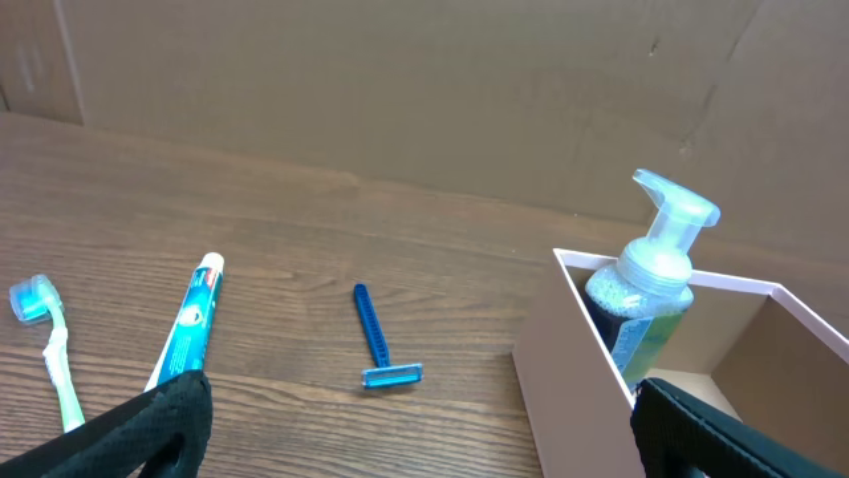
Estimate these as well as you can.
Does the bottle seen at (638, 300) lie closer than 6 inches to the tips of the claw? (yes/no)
No.
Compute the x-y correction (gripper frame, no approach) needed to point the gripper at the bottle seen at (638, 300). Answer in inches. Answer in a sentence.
Go 5.3 inches right and 3.2 inches down.
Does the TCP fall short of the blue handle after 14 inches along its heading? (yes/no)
No.
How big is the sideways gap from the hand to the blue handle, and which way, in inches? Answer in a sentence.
It's 1.8 inches left.
